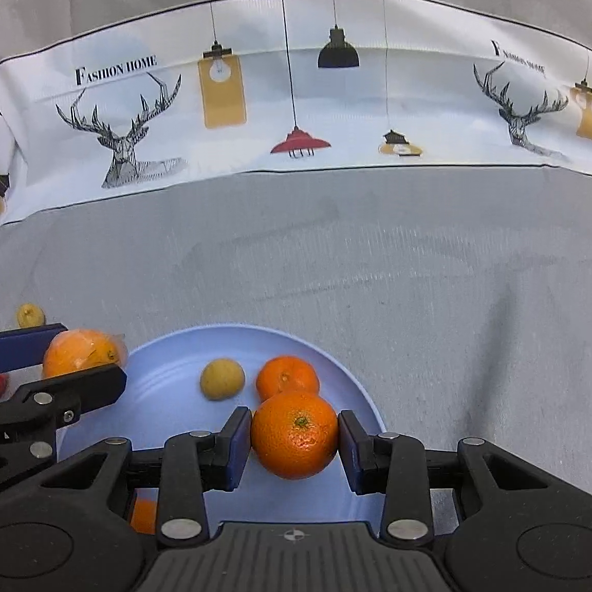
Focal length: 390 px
[request] After a horizontal flip of this frame, like a selfie preview, where would the blue plate located at [163, 404] appear: left or right?
[reply] right
[request] First claim: the rough yellow fruit located at [223, 376] is nearer the camera than the orange located at [294, 431]. Second claim: the orange located at [294, 431] is nearer the camera than the rough yellow fruit located at [223, 376]. Which is false, the second claim or the first claim?
[reply] the first claim
[request] In 'the rough yellow fruit located at [223, 376] is ___ the camera than the orange located at [294, 431]', which phrase, closer to or farther from, would make the sentence wrong?
[reply] closer to
